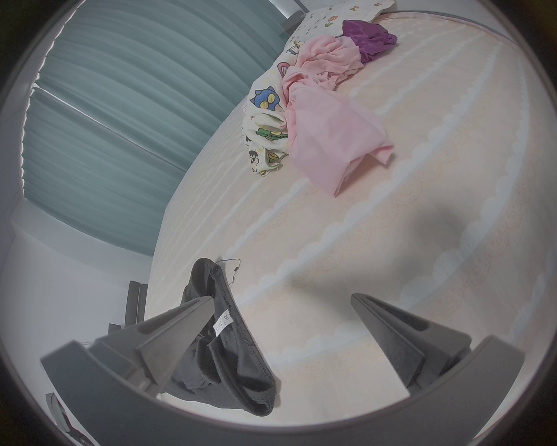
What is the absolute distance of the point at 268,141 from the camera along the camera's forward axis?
20.0 cm

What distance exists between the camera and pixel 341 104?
112 millimetres

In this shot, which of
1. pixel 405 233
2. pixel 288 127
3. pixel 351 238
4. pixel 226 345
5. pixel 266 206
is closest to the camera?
pixel 405 233

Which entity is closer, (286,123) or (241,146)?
(286,123)

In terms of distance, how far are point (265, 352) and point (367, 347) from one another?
10.0 centimetres

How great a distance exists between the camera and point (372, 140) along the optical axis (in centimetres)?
9.7

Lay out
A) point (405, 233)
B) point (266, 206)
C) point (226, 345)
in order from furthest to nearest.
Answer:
1. point (266, 206)
2. point (226, 345)
3. point (405, 233)

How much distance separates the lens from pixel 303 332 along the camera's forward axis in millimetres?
112

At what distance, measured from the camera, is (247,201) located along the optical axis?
0.797 ft

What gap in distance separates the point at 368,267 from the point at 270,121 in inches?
7.72

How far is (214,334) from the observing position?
6.49 inches

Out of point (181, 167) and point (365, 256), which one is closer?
point (365, 256)

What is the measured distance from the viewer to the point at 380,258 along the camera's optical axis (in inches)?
3.84

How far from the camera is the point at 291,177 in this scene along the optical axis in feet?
0.640

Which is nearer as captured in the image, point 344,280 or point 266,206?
point 344,280

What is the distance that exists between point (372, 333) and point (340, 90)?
0.330 meters

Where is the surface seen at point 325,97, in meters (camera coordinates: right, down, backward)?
(0.047, -0.125, -0.119)

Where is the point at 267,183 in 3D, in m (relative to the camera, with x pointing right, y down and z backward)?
(-0.016, -0.061, -0.225)

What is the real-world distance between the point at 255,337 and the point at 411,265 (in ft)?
0.530

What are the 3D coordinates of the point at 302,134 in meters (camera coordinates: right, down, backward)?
(0.025, -0.090, -0.140)

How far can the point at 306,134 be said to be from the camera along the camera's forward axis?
0.441ft

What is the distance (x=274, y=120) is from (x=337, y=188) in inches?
4.89

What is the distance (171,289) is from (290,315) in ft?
1.354
